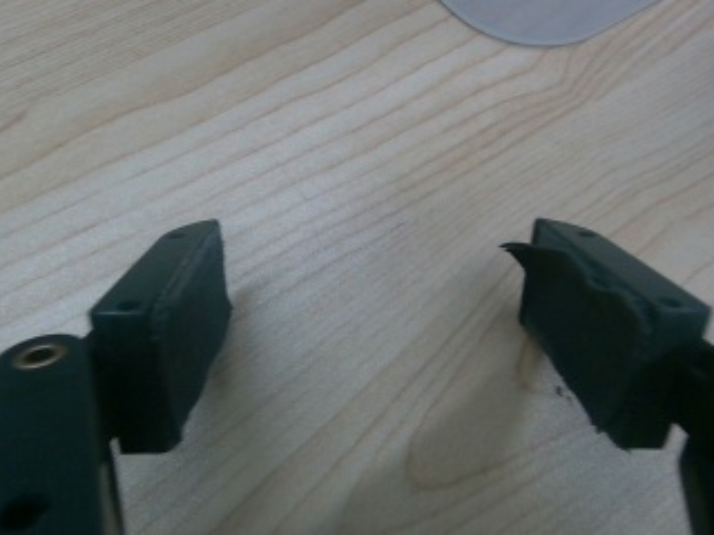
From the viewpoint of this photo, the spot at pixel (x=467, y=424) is 101mm away.
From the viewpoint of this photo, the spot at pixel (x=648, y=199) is 125mm away.
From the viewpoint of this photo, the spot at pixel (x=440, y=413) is 102mm away.
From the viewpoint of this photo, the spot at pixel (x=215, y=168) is 124mm away.
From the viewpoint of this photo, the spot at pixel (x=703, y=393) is 68mm away.
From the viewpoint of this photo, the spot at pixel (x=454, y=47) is 144mm away.
